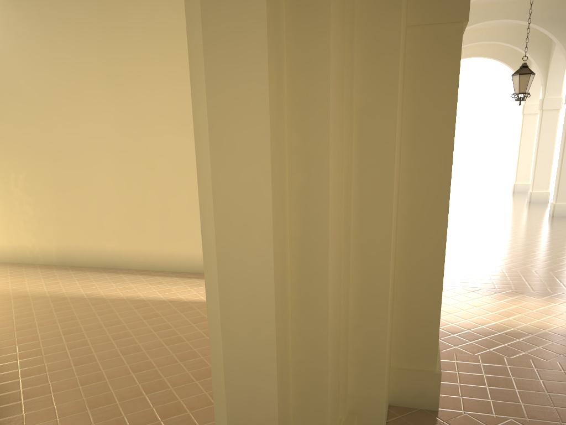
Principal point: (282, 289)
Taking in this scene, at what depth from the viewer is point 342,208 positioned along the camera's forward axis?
346 cm

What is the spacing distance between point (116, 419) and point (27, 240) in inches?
318

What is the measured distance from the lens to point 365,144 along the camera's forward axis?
3492 mm

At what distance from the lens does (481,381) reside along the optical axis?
5.53 m

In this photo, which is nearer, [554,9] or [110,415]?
[110,415]

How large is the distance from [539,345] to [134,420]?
204 inches

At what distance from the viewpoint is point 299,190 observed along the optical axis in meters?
2.95

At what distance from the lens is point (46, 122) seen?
10297 mm

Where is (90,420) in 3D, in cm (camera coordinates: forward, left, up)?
(493, 195, -133)

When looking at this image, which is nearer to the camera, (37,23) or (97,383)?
(97,383)

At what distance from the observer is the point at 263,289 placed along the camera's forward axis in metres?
2.82

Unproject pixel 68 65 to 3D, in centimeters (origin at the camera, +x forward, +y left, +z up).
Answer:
(979, 433, 454)

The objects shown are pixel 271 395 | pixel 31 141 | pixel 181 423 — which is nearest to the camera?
pixel 271 395

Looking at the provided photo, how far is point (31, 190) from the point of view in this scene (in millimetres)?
10900

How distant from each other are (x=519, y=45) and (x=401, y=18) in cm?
1890

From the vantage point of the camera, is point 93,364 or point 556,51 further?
point 556,51

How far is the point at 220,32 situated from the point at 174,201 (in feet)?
25.7

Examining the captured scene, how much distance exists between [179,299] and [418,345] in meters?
5.00

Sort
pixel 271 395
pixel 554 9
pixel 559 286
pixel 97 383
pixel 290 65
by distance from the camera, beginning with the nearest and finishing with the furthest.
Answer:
pixel 290 65, pixel 271 395, pixel 97 383, pixel 559 286, pixel 554 9

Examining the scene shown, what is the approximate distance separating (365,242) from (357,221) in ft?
0.56

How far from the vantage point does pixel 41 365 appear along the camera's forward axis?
20.3 feet

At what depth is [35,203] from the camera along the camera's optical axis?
11.0 metres

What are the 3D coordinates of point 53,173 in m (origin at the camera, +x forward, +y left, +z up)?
(10.62, 5.03, 2.55)
